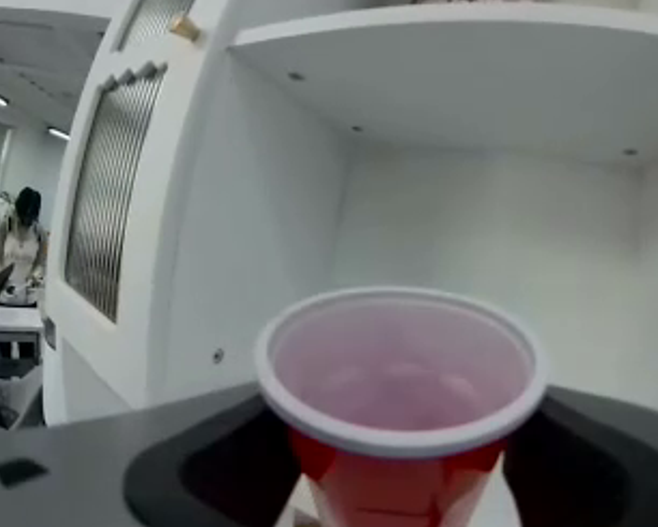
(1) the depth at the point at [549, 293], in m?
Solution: About 0.321 m
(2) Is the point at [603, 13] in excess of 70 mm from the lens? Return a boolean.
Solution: True
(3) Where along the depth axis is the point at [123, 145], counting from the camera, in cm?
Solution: About 31.1 cm
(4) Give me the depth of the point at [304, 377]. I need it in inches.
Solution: About 3.7 in
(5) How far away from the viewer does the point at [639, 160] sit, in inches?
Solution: About 9.1 in
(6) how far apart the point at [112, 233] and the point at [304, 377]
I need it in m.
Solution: About 0.312 m
